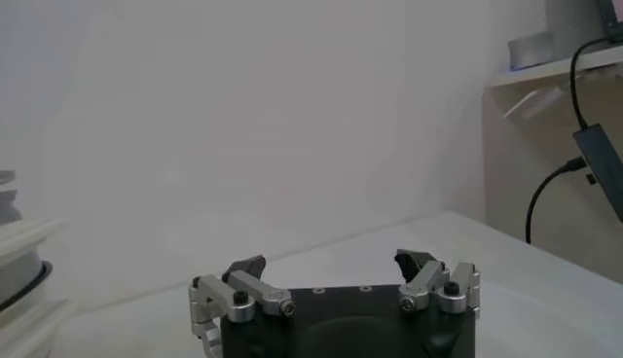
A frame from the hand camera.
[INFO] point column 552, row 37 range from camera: 47.9 cm
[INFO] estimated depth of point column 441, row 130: 56.0 cm
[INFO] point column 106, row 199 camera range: 51.3 cm
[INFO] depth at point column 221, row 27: 47.7 cm
